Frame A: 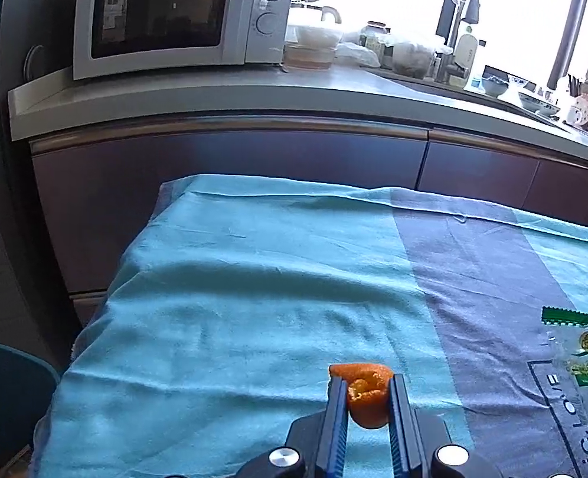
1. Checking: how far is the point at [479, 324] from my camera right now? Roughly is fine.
approx. 24cm
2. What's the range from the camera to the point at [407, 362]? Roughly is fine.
approx. 21cm
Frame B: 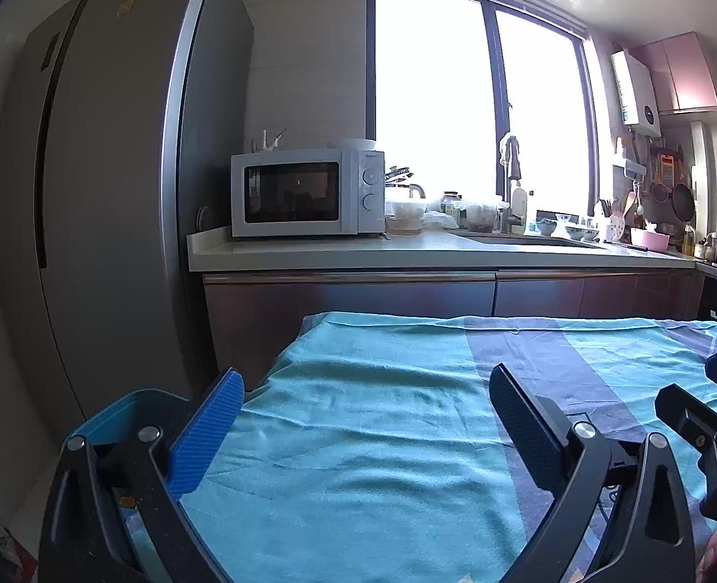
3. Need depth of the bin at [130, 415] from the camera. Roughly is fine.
approx. 32cm
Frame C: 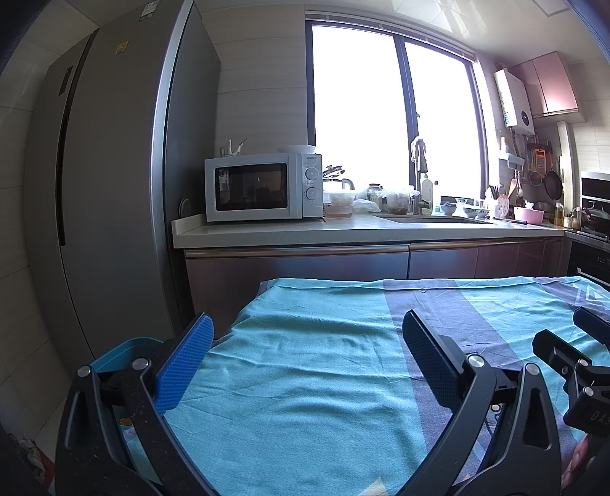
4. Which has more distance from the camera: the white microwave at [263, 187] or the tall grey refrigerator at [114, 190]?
the white microwave
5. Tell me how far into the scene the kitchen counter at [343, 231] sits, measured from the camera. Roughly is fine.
approx. 69cm
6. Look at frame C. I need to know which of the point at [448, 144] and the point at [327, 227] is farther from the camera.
the point at [448, 144]
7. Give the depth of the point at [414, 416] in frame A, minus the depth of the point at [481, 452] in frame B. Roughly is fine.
-12cm
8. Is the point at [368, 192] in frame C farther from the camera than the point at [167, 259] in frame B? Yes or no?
yes
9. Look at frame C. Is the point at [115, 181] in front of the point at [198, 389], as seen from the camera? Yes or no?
no
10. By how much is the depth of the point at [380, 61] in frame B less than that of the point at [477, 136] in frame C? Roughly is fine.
22cm
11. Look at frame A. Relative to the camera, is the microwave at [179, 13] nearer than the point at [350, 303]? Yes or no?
no
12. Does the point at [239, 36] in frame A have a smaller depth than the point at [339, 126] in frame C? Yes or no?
yes
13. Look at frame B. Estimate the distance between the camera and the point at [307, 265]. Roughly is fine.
approx. 67cm
